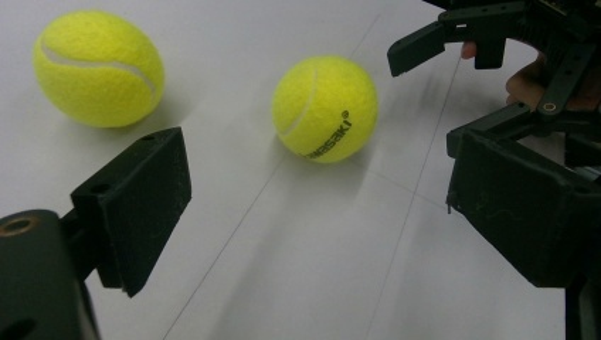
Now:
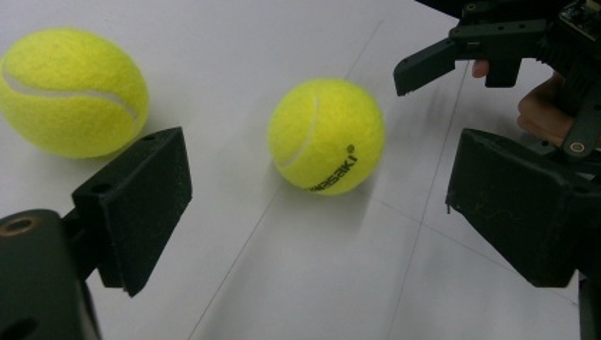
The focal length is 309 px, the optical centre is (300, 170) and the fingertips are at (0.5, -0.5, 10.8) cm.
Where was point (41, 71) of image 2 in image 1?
[74, 44]
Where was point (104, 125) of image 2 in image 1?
[126, 94]
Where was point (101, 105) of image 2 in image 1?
[124, 76]
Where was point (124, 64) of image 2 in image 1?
[143, 42]
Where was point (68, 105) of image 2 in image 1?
[97, 74]
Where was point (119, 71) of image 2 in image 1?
[140, 47]
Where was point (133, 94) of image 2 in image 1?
[152, 69]
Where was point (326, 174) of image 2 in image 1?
[324, 139]
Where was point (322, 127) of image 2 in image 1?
[320, 94]
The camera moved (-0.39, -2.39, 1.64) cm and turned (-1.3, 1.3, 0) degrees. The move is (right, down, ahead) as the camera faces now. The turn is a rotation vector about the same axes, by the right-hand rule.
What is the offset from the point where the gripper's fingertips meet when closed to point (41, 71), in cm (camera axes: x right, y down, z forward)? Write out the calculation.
Same point in image 1: (74, 44)
Lens distortion: small
Corrected for the turn = (74, 44) rotated by (1.3, -1.3, 0) degrees = (61, 33)
Parallax in y = 33 - 71 = -38 px
Pixels from centre = 33 - 170 = -137 px
Depth = (focal length * move down - pixels from centre * move ahead) / parallax = (309 * (-2.39) - (-137) * 1.64) / (-38) = (-738.51 - (-224.68)) / (-38) = -513.83 / (-38) = 13.5 cm
Right of the camera = (x - centre x) * depth / focal length = (41 - 300) * 13.5 / 309 = -11.3 cm
Down from the camera = (y - centre y) * depth / focal length = (71 - 170) * 13.5 / 309 = -4.3 cm
Offset = (right, down, depth) - fingertips = (-11.3, -4.3, 13.5) - (0.5, -0.5, 10.8) = (-11.8, -3.8, 2.7) cm
Is that point where the fingertips would close? no
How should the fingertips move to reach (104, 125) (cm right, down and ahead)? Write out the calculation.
Same point in image 1: (126, 94)
Lens distortion: small
Corrected for the turn = (126, 94) rotated by (1.3, -1.3, 0) degrees = (116, 85)
Parallax in y = 85 - 125 = -40 px
Pixels from centre = 85 - 170 = -85 px
Depth = (focal length * move down - pixels from centre * move ahead) / parallax = (309 * (-2.39) - (-85) * 1.64) / (-40) = (-738.51 - (-139.4)) / (-40) = -599.11 / (-40) = 15.0 cm
Right of the camera = (x - centre x) * depth / focal length = (104 - 300) * 15.0 / 309 = -9.5 cm
Down from the camera = (y - centre y) * depth / focal length = (125 - 170) * 15.0 / 309 = -2.2 cm
Offset = (right, down, depth) - fingertips = (-9.5, -2.2, 15.0) - (0.5, -0.5, 10.8) = (-10.0, -1.7, 4.2) cm
Is that point where the fingertips would close? no
